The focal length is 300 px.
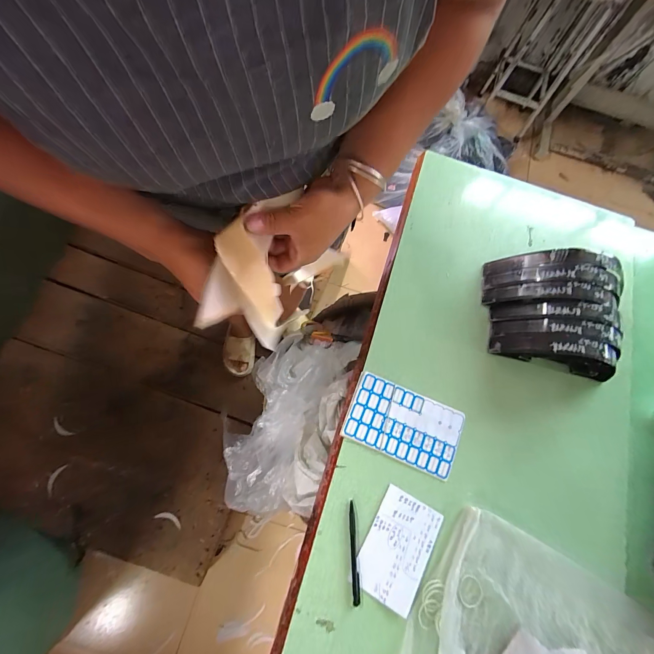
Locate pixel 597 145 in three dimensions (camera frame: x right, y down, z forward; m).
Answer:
(1.504, -1.009, 1.665)

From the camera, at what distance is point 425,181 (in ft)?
2.22

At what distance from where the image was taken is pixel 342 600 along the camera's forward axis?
0.46 m

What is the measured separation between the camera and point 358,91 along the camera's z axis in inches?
7.70

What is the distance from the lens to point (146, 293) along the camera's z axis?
1.18 m

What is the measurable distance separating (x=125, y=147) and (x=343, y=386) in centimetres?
49.9

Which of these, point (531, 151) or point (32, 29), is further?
point (531, 151)

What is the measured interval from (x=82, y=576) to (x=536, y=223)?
65.68 inches

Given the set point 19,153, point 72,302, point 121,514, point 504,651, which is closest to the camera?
point 19,153

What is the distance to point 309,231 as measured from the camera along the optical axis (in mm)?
323

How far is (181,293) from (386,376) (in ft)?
3.08

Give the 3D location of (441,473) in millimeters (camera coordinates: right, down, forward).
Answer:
(200, 254, 519)

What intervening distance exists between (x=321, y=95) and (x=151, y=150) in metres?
0.11

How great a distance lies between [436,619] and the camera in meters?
0.45

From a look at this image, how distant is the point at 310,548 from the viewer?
476 mm

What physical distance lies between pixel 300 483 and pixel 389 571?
0.22m

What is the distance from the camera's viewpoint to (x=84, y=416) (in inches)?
41.45

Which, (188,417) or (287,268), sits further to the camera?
(188,417)

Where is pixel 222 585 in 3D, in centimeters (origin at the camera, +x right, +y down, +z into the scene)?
(-35.3, 87.7, 101.3)

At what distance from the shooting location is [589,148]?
166.6cm

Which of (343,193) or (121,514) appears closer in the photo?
(343,193)

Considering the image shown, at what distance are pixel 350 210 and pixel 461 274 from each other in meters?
0.42

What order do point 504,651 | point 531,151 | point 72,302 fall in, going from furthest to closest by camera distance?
point 531,151 > point 72,302 > point 504,651
